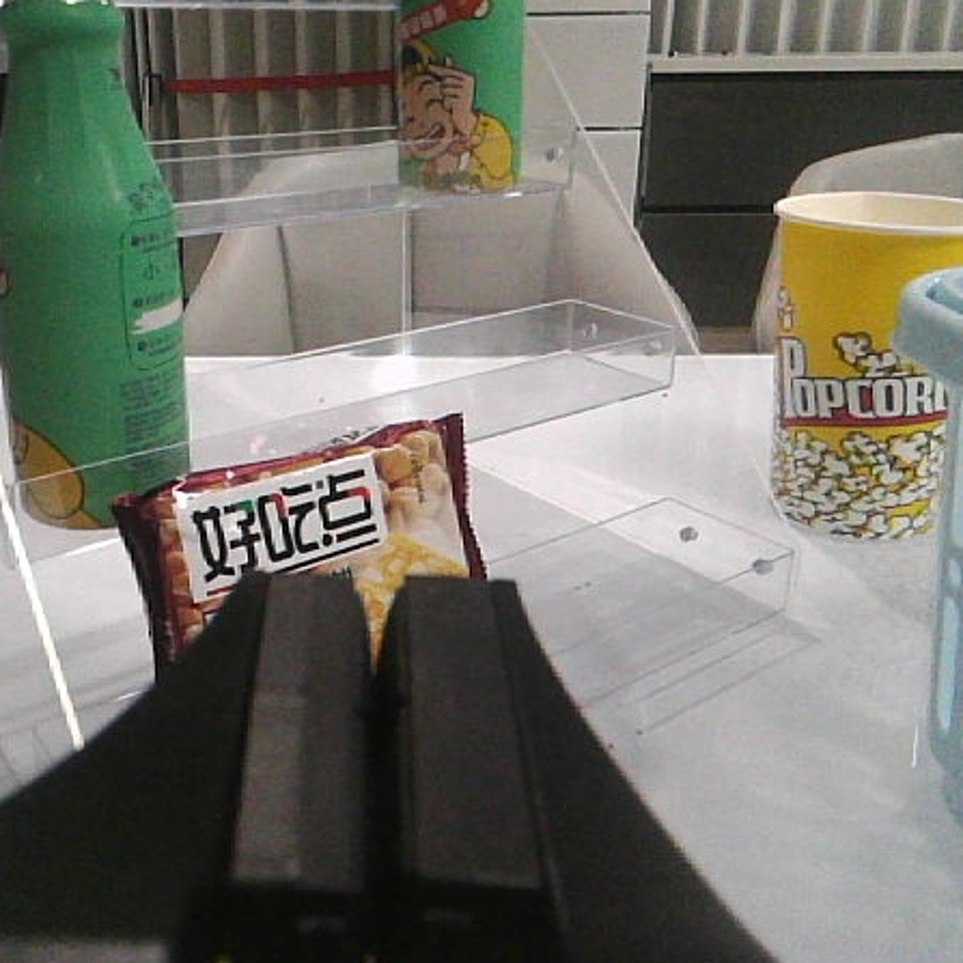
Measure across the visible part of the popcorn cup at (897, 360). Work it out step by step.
Actual span ≈ 19.3 cm
Edge pixels: (895, 538), (900, 195)
Apparent span = √((900 − 895)² + (538 − 195)²) = 343 px
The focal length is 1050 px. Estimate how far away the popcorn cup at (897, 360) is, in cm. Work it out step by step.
Distance from the camera = focal length × actual span ÷ apparent span = 1050 × 19.3 ÷ 343 = 59.1 cm
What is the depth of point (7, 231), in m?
0.356
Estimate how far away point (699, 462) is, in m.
0.711
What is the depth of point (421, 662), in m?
0.095
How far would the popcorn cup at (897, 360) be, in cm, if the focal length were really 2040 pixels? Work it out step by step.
Distance from the camera = focal length × actual span ÷ apparent span = 2040 × 19.3 ÷ 343 = 114.8 cm
